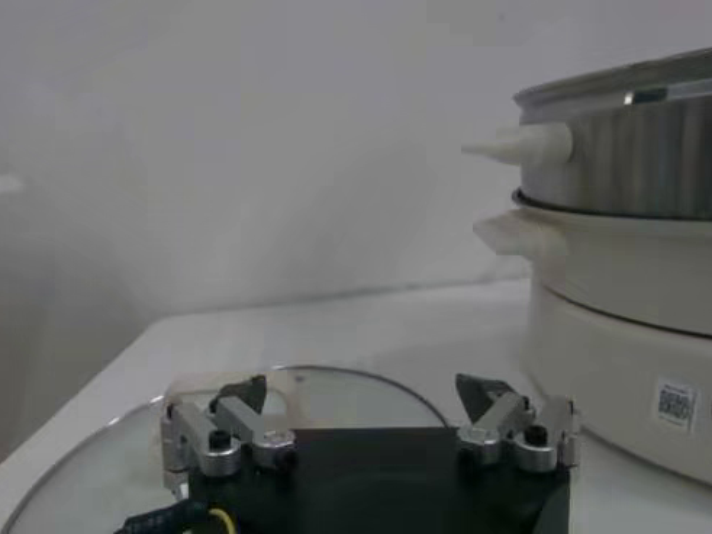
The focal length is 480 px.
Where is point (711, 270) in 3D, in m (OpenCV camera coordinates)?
(0.166, 0.002, 0.228)

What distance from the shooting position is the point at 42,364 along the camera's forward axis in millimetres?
675

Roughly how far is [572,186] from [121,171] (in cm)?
54.6

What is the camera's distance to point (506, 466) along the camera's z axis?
154mm

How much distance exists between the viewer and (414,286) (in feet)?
2.150

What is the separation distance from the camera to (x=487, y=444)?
0.155 m

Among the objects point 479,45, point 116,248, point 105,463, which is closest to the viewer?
point 105,463

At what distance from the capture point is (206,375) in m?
0.446

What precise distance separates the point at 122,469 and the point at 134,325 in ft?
1.227

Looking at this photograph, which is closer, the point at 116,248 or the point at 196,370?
the point at 196,370

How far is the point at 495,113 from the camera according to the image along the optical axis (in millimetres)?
601

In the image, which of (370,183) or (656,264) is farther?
(370,183)

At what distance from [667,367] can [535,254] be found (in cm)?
9.2

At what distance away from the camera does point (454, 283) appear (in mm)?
651

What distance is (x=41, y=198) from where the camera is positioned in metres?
0.612

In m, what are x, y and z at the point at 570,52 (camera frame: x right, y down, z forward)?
(0.258, -0.258, 0.583)

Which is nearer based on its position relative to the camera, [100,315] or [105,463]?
[105,463]

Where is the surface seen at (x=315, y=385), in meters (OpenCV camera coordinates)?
(-0.035, 0.101, 0.407)

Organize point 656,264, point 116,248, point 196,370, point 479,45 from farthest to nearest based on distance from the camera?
1. point 116,248
2. point 479,45
3. point 196,370
4. point 656,264

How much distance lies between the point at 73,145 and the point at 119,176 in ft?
0.222

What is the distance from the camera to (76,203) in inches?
24.22

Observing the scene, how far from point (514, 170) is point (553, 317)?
34.4 cm

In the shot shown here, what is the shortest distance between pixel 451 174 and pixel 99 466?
1.624ft
